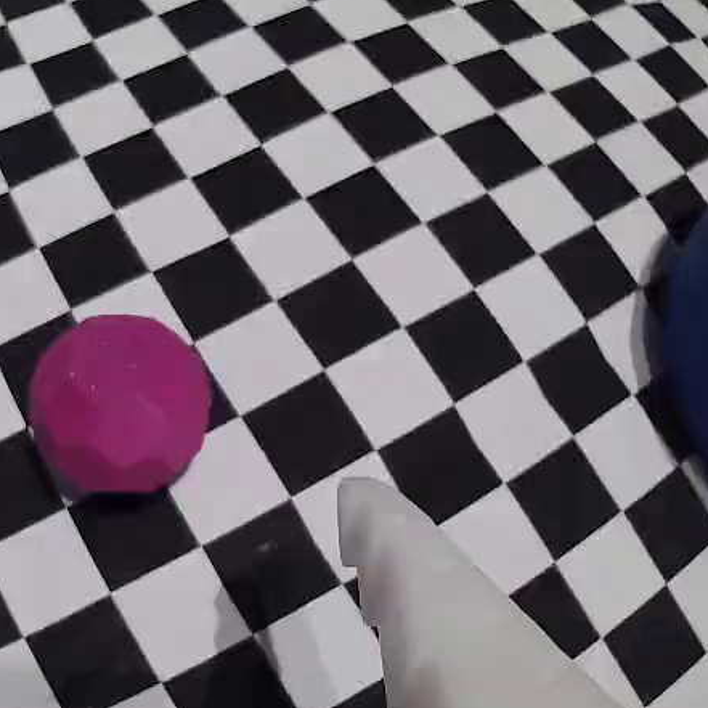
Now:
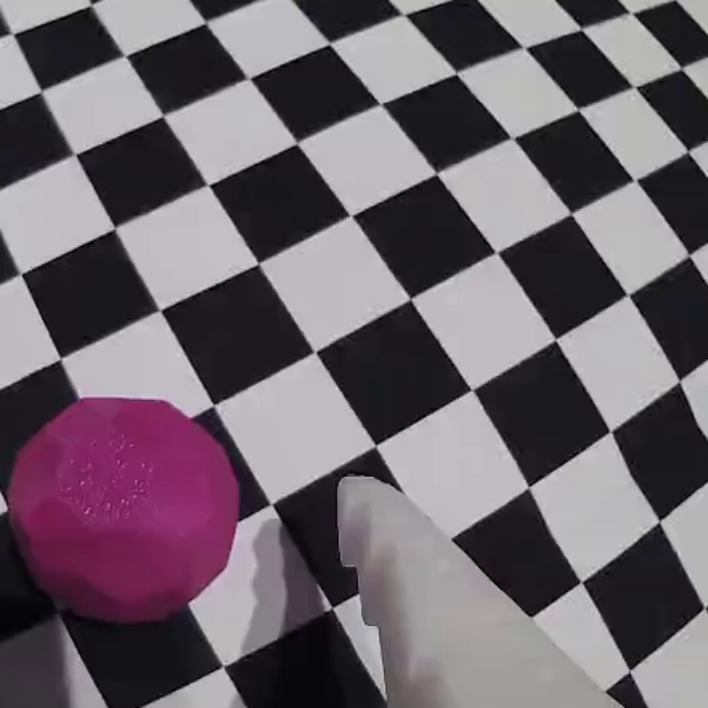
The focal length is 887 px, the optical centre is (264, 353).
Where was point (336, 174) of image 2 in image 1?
[291, 167]
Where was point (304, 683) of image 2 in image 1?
[268, 560]
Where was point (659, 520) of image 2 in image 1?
[572, 435]
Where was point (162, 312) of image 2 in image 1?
[153, 273]
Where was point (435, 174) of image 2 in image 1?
[373, 164]
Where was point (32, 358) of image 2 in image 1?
[48, 310]
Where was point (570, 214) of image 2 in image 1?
[486, 192]
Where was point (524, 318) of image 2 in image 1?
[447, 272]
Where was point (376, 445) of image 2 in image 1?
[324, 369]
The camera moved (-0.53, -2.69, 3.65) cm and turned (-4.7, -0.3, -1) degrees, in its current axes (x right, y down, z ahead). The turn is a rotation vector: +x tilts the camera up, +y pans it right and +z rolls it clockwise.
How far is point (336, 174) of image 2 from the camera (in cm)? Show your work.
Match in image 1: (291, 167)
Lens distortion: small
Without the rotation = (291, 167) rotated by (4.7, 0.3, 1) degrees = (300, 90)
Shift in y = 90 - 174 = -84 px
Pixels from centre = 90 - 353 = -263 px
Depth = (focal length · move down - pixels from centre · move ahead) / shift = (887 · (-2.69) - (-263) · 3.65) / (-84) = (-2386.03 - (-959.95)) / (-84) = -1426.08 / (-84) = 17.0 cm
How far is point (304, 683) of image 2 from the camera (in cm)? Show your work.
Match in image 1: (268, 560)
Lens distortion: too large to triangulate
Depth by eye ≈ 13.4 cm
